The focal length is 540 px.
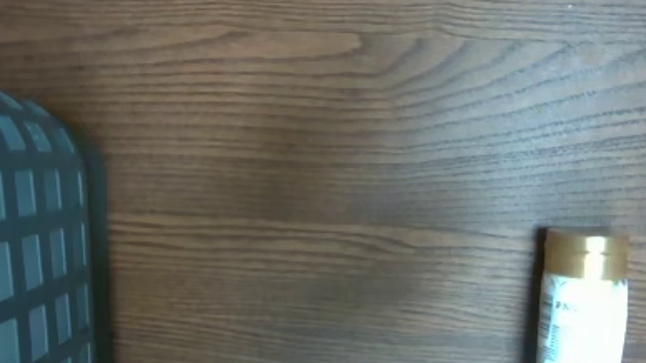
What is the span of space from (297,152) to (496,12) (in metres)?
0.159

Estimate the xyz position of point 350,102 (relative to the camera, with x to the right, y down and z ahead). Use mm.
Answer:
(19, -52, 361)

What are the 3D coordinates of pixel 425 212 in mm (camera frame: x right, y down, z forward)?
(69, 20, 354)

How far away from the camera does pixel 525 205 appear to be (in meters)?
0.342

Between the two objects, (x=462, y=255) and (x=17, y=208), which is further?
(x=462, y=255)

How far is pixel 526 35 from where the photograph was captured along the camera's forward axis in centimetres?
33.8

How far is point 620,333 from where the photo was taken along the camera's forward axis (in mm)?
292

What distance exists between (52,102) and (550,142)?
33.7 cm

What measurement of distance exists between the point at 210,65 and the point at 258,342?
0.624 feet

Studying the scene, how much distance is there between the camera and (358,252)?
0.364 meters

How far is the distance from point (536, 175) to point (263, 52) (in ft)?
0.648

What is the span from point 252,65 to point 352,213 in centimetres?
11.8

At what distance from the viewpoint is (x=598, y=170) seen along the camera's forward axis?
1.090ft

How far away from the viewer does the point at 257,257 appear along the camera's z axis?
1.237 feet

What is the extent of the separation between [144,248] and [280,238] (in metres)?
0.096

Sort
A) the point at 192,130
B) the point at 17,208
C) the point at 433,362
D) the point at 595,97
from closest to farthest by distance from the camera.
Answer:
the point at 17,208 < the point at 595,97 < the point at 433,362 < the point at 192,130

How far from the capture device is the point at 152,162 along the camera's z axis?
1.272 ft

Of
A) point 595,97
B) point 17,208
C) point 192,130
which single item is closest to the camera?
point 17,208

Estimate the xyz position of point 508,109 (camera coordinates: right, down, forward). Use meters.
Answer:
(0.121, -0.047, 0.342)

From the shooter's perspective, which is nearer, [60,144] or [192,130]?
[60,144]

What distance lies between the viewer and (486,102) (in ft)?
1.129

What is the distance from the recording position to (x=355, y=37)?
1.176ft
